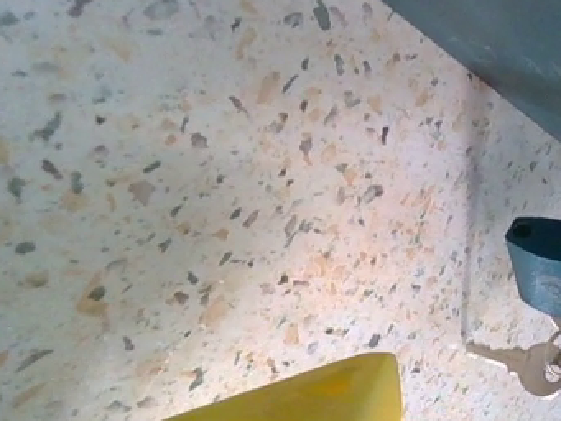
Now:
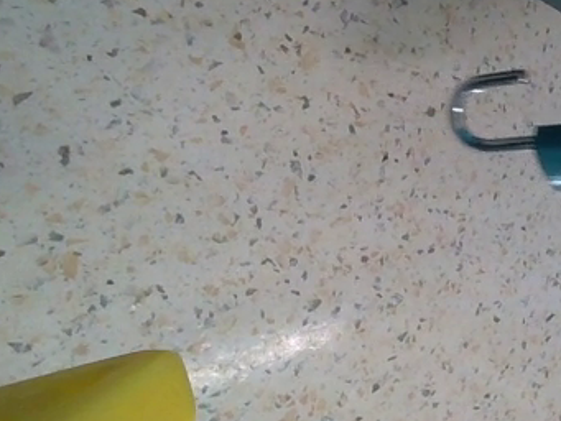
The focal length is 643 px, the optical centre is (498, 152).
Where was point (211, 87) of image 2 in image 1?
[16, 403]
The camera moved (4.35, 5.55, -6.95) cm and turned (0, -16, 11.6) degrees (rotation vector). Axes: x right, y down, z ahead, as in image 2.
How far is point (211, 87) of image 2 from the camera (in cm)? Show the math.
In image 1: (16, 403)
Lens distortion: too large to triangulate
Depth ≈ 15.9 cm
